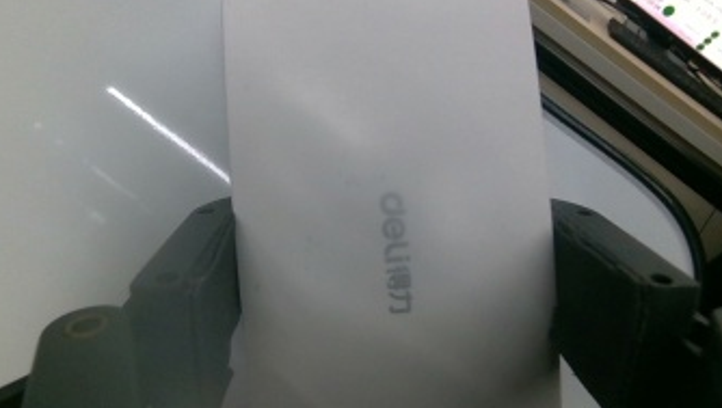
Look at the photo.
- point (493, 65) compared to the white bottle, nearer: White bottle not found
- the lit screen camera depth: 139.7 centimetres
- point (556, 322) ↔ point (640, 14) distance: 177.6 centimetres
